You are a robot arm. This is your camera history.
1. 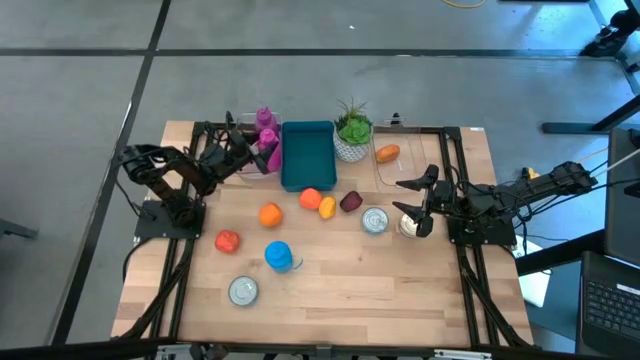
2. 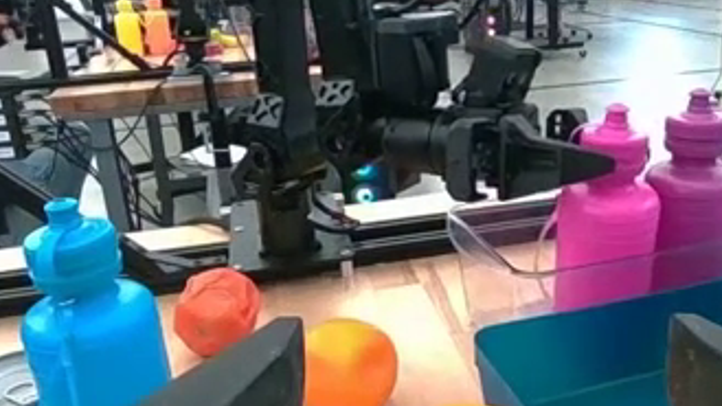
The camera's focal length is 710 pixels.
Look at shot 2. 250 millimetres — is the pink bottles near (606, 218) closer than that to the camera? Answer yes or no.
no

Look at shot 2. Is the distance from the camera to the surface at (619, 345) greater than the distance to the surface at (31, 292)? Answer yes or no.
no

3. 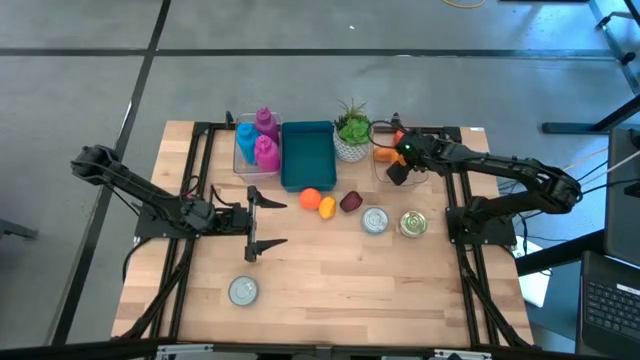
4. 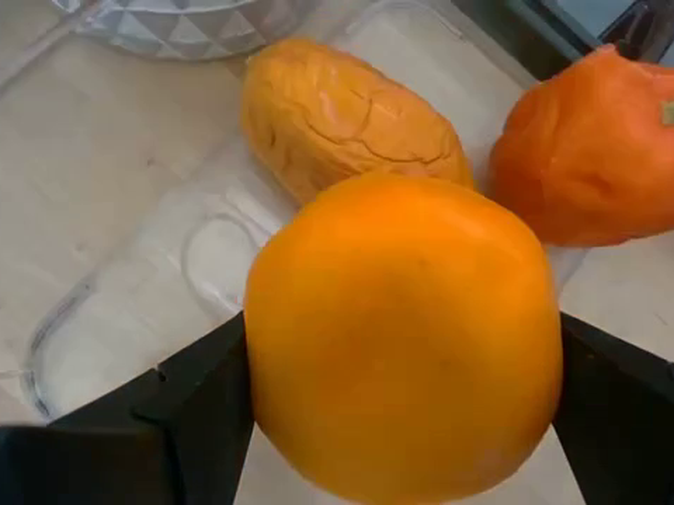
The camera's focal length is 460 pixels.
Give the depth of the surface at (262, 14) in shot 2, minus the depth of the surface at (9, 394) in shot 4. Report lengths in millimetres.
486 millimetres

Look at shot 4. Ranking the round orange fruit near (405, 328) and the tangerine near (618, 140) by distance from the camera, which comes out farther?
the tangerine

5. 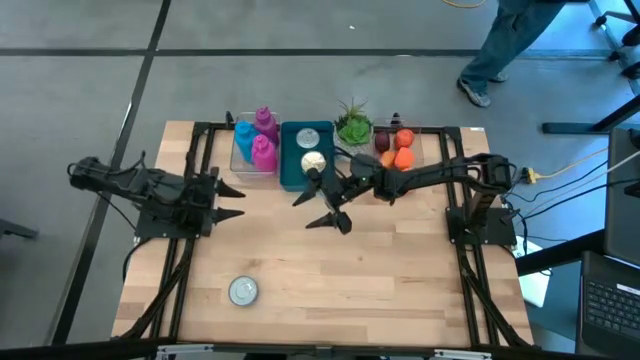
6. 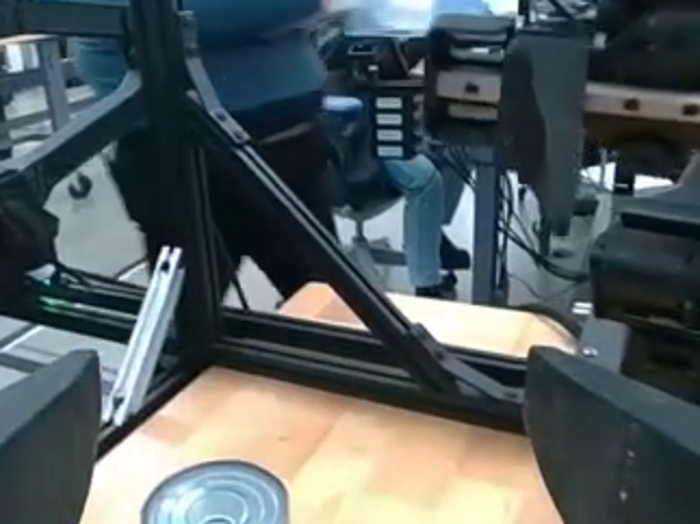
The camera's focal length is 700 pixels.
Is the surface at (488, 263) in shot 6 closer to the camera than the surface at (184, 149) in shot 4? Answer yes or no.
no

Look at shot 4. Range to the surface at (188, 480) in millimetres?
68 millimetres

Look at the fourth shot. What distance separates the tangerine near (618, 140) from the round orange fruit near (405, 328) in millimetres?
94 millimetres

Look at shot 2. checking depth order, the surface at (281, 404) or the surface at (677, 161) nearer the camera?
the surface at (281, 404)

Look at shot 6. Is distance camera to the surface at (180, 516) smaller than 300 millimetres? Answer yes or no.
no

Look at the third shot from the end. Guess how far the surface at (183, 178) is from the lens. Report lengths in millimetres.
176 millimetres

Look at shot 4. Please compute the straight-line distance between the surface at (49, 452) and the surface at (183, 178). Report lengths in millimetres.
145 millimetres

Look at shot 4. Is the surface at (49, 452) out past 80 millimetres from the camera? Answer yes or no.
no

